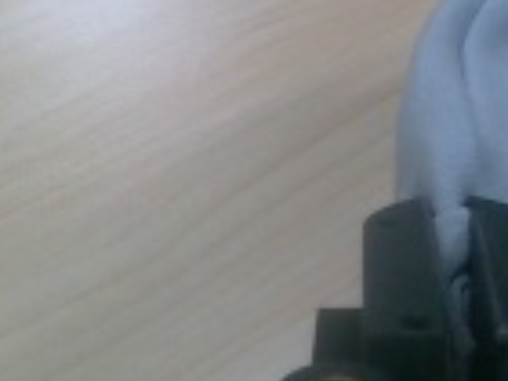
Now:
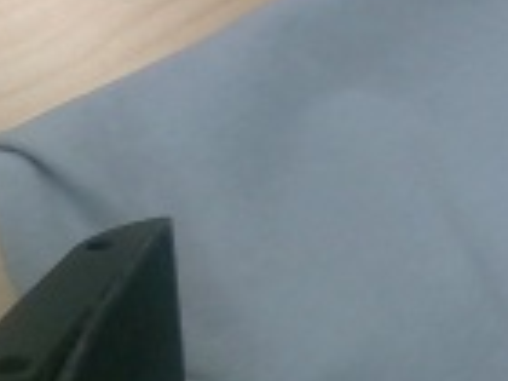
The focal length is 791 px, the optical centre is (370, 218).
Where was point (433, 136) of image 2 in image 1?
hidden
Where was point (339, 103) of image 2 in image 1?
hidden
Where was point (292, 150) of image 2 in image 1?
out of view
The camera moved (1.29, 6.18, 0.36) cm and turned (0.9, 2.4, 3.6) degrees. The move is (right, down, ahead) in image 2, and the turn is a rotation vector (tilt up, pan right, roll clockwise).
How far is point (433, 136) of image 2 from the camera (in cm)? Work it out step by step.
Same point in image 1: hidden, so can't triangulate
Depth: about 21.0 cm
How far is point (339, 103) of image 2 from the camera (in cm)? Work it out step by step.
Same point in image 1: hidden, so can't triangulate
Depth: about 21.1 cm
